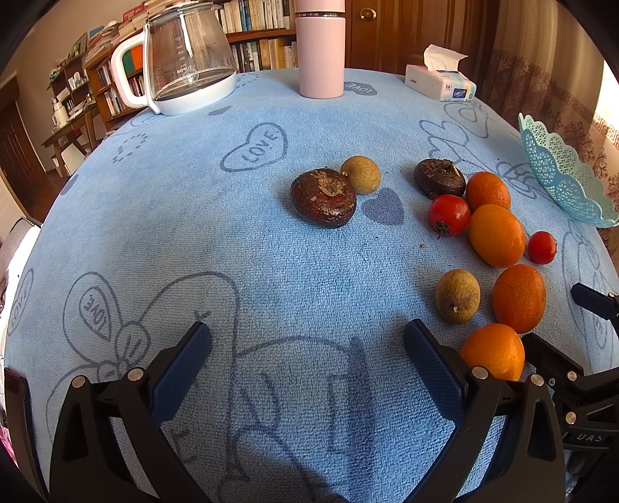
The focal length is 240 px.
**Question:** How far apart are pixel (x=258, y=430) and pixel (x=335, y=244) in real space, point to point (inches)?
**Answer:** It's about 4.2 in.

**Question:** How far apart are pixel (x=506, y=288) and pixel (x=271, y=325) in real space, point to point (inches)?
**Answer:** It's about 5.0 in.

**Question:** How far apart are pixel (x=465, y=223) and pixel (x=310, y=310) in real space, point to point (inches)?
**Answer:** It's about 4.4 in.

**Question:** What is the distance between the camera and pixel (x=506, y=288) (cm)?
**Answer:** Roughly 9.3 cm from the viewpoint.

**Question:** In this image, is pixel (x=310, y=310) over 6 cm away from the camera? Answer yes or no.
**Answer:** yes

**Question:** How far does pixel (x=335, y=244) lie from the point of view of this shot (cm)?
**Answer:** Depth: 13.8 cm.

